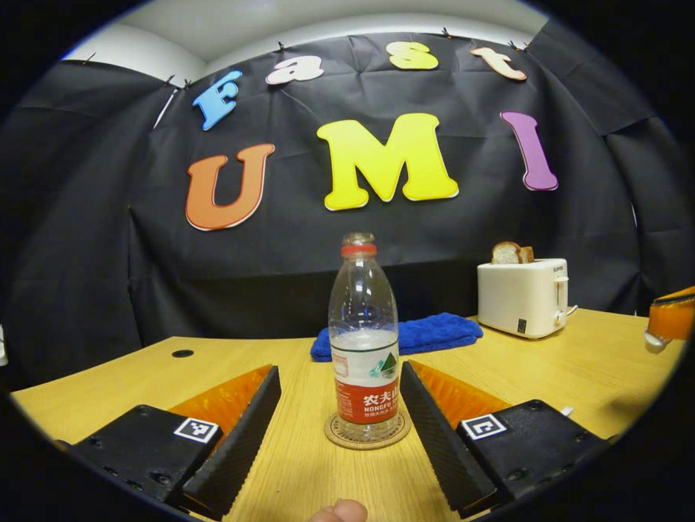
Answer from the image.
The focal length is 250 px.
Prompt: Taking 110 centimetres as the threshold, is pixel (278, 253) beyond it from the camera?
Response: no

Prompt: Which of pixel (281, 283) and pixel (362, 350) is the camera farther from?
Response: pixel (281, 283)

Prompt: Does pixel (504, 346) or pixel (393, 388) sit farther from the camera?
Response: pixel (504, 346)

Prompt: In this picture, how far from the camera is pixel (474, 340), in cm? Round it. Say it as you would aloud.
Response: forty centimetres

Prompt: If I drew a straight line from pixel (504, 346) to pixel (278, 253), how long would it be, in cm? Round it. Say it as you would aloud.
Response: fifty-four centimetres

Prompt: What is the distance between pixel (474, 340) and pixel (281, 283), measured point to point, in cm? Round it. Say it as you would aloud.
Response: forty-five centimetres

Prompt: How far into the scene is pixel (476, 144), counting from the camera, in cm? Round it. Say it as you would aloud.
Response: fifty-four centimetres

